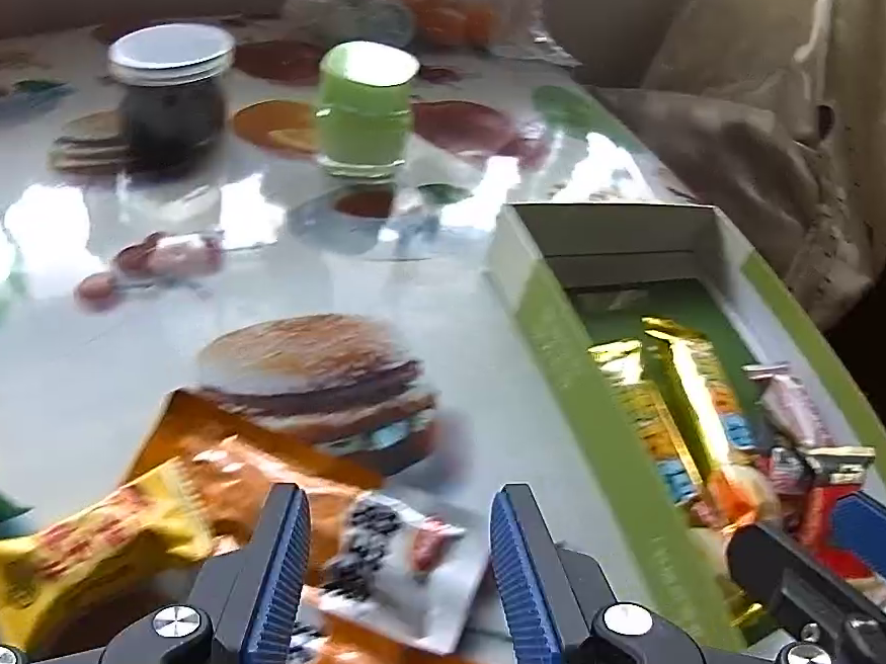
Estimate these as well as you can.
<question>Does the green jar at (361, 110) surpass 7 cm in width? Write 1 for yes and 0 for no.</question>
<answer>0</answer>
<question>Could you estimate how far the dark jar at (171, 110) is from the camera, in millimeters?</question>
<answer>311 mm</answer>
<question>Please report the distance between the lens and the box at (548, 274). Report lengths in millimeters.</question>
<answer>250 mm</answer>
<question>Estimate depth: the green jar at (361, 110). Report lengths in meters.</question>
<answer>0.308 m</answer>
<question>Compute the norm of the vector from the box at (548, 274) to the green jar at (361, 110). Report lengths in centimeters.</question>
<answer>13.6 cm</answer>
